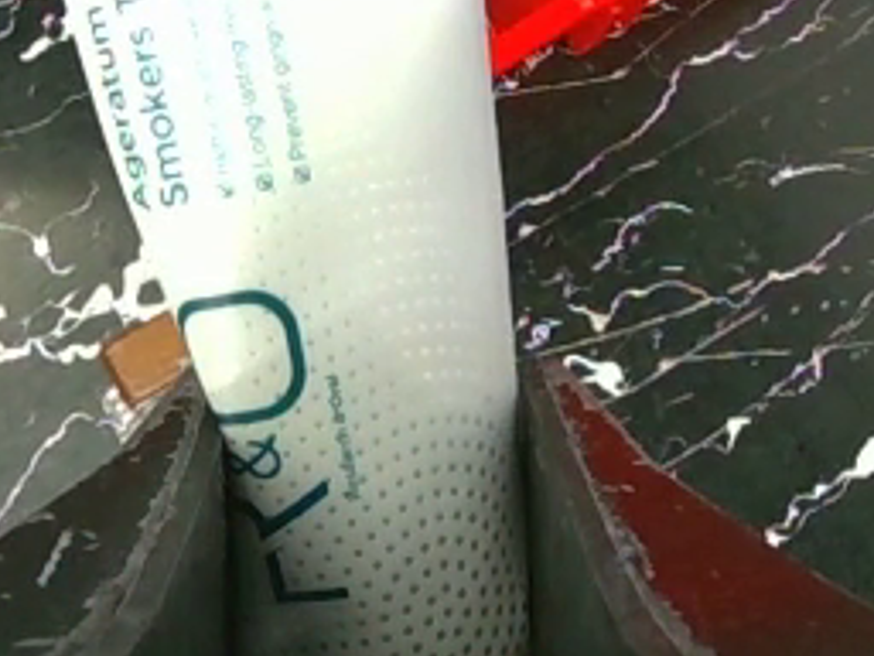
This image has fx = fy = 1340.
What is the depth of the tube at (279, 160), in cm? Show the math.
Actual size: about 3.4 cm
Endpoints: (123, 189), (493, 122)
Apparent size = sqrt((493 - 123)^2 + (189 - 122)^2) = 376 px
Depth = focal length * actual size / apparent size = 1340 * 3.4 / 376 = 12.1 cm
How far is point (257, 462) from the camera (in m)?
0.115
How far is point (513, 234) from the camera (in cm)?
46.0
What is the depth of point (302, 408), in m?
0.114
